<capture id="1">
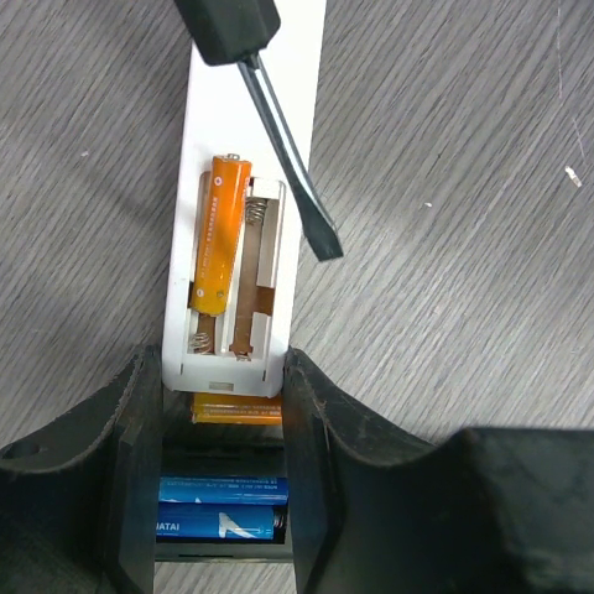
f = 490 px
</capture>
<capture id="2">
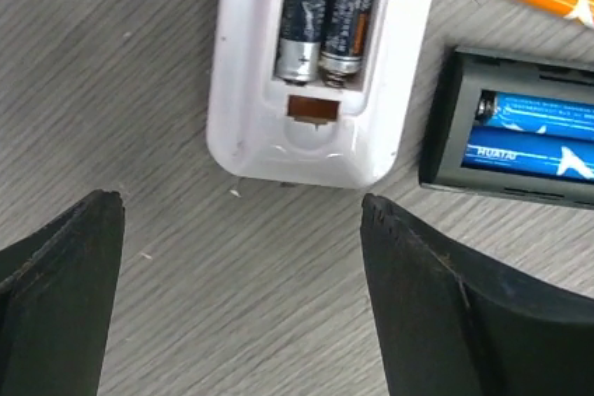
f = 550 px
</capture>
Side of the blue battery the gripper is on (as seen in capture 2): left
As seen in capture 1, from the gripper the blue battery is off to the left.
